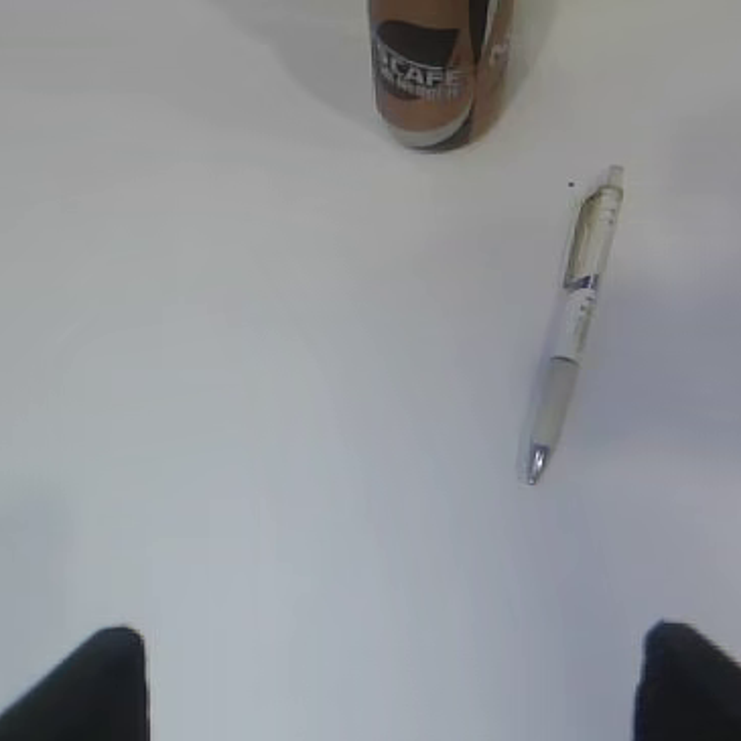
Prompt: The gripper needs to line up with the pen at (599, 212); what side-to-side move does that take in centimeters?
Response: right 9.3 cm

Prompt: Where does the bottle sit, left or right, with respect to the gripper?
Response: right

Prompt: Compute the depth of the pen at (599, 212) in camera coordinates. Use centimeters.
Response: 43.1 cm

Prompt: Depth reading at the bottle in centimeters?
Response: 37.0 cm

Prompt: vertical distance from gripper axis to the pen at (599, 212) (tool frame) in centimeters?
Response: up 0.7 cm

